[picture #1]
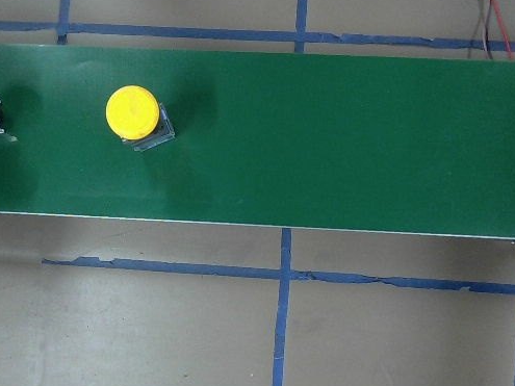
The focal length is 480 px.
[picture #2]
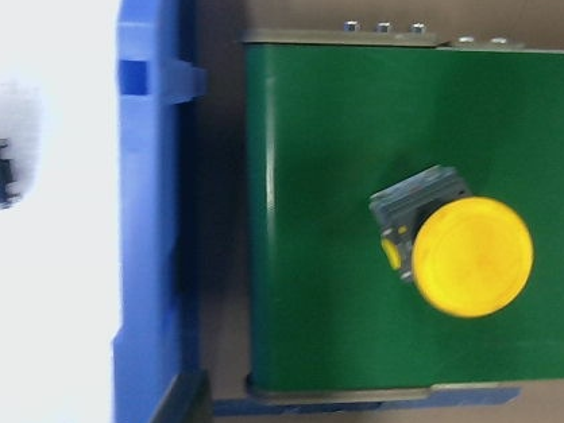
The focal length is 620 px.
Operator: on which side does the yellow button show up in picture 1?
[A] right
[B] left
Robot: B
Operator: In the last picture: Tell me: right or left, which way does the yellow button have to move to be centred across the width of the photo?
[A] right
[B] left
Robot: B
